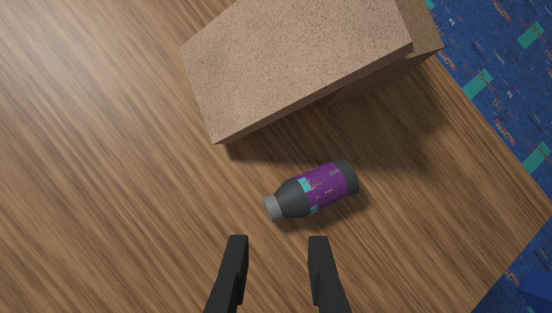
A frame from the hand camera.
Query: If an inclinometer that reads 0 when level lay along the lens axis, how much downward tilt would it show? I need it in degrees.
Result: around 78°
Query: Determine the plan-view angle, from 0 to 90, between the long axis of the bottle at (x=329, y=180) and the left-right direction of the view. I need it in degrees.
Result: around 22°
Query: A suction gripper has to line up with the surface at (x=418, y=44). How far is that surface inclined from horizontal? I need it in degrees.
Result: around 0°
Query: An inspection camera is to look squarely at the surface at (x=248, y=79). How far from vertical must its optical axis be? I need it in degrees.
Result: around 40°
